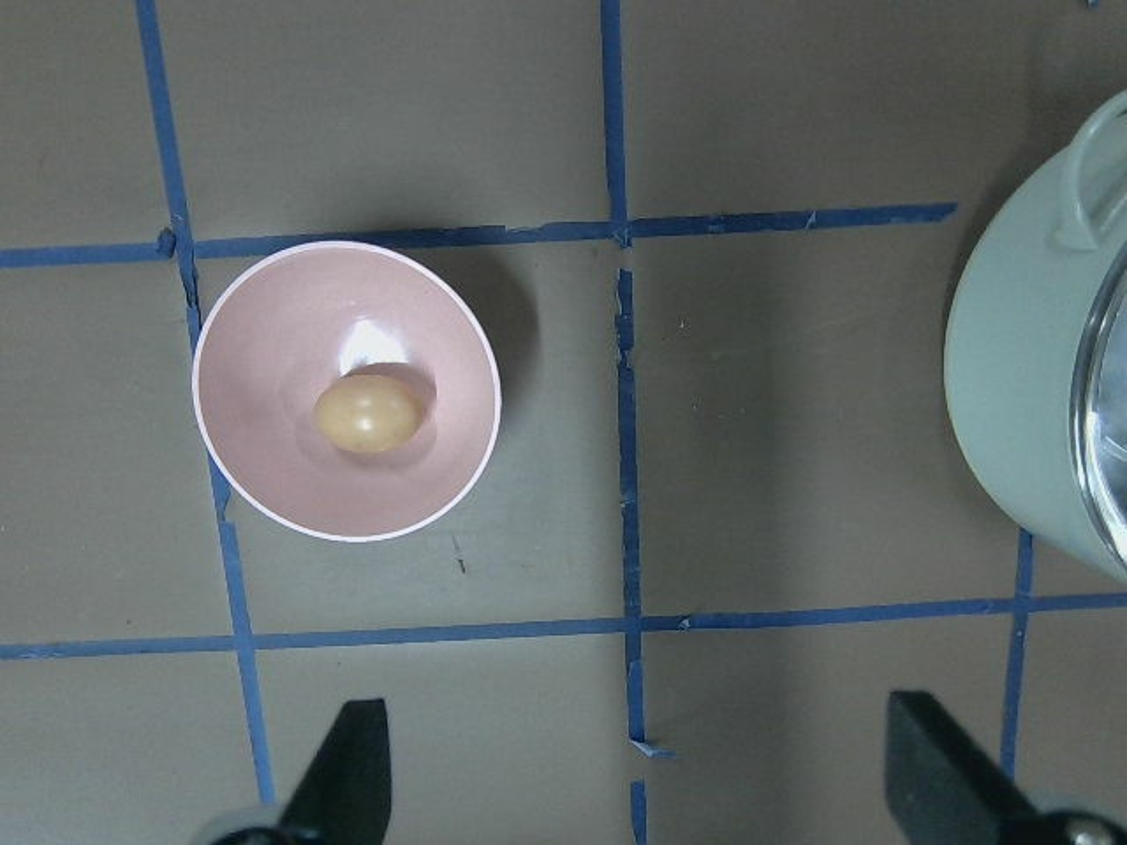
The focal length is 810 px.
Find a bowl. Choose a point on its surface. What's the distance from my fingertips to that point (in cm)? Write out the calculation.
Where the fingertips would meet: pixel (631, 717), depth ≈ 16.0 cm
Bowl: pixel (266, 352), depth ≈ 43.3 cm
Ahead = object depth - fingertip depth = 43.3 - 16.0 = 27.3 cm
Right of the fingertips ≈ -17.4 cm
Down from the fingertips ≈ -9.5 cm
Straight-line distance = sqrt(ahead^2 + right^2 + down^2) = sqrt(27.3^2 + (-17.4)^2 + (-9.5)^2) = 33.7 cm
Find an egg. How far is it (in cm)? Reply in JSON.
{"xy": [367, 414], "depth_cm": 42.8}
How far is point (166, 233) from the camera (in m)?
0.44
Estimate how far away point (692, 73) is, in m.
0.43
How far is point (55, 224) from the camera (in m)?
0.44
